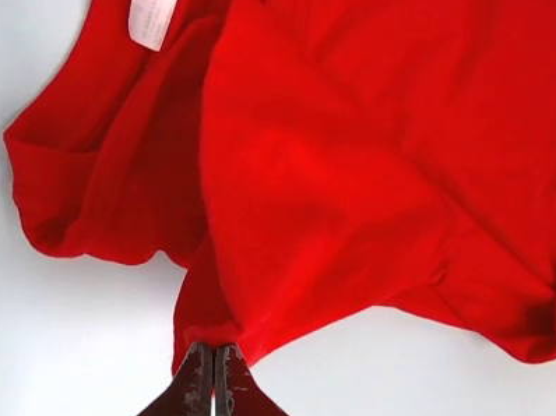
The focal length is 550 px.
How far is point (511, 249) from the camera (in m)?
0.334
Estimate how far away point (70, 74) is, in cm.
23.0
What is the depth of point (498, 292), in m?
0.334
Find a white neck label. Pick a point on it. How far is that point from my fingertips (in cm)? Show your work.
Where the fingertips would meet: pixel (210, 351), depth ≈ 14.9 cm
White neck label: pixel (151, 10), depth ≈ 22.3 cm
Ahead = object depth - fingertip depth = 22.3 - 14.9 = 7.4 cm
Right of the fingertips ≈ -2.5 cm
Down from the fingertips ≈ -13.1 cm
Straight-line distance = sqrt(ahead^2 + right^2 + down^2) = sqrt(7.4^2 + (-2.5)^2 + (-13.1)^2) = 15.3 cm
